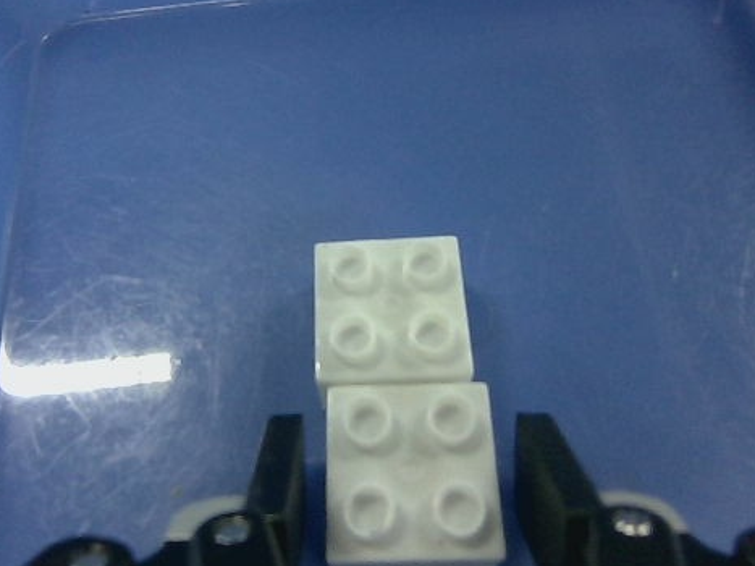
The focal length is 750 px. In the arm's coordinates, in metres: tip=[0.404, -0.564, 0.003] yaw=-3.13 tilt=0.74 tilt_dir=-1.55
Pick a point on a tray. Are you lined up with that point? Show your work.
Tray: pixel (571, 57)
Where the gripper would land if lowered straight down: (409, 458)
Gap right in the image ~ 0.054 m
Gap up in the image ~ 0.112 m
Image right, in the arm's axes = (cos(yaw), sin(yaw)) = (cos(-3.13), sin(-3.13)) = (-1.000, -0.012)
Image up, in the arm's axes = (-sin(yaw), cos(yaw)) = (0.012, -1.000)
Move = gap right * image right + gap up * image up = 0.054 * (-1.000, -0.012) + 0.112 * (0.012, -1.000) = (-0.053, -0.113) m
New position = tip + move = (0.404, -0.564) + (-0.053, -0.113) = (0.351, -0.677) m
Length of the move = sqrt((-0.053)**2 + (-0.113)**2) = 0.125 m
Lined up (within 0.02 m)? 0.125 >= 0.02, so no
